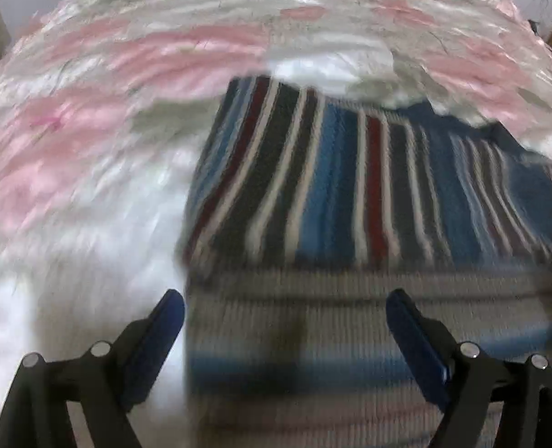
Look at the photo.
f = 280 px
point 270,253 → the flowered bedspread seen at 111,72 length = 0.288 m
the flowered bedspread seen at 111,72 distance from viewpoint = 0.252 m
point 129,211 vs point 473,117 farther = point 473,117
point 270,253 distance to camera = 0.166 m
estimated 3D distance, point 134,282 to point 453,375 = 0.170 m
